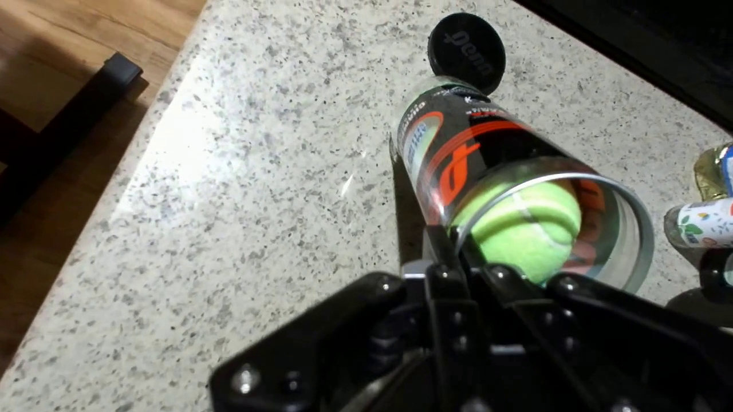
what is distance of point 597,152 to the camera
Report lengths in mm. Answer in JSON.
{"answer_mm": 425}
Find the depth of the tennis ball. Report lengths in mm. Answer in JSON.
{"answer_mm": 164}
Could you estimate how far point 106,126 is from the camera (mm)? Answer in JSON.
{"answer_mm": 1047}
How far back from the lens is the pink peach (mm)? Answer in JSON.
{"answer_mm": null}
